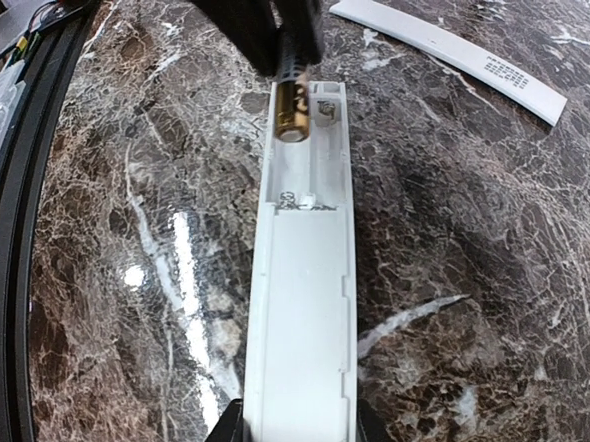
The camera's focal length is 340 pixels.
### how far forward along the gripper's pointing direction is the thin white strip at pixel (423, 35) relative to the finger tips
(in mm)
136 millimetres

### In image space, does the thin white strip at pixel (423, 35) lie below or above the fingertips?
above

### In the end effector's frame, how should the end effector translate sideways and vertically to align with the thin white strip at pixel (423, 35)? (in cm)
7.1 centimetres right, then 12.3 centimetres up

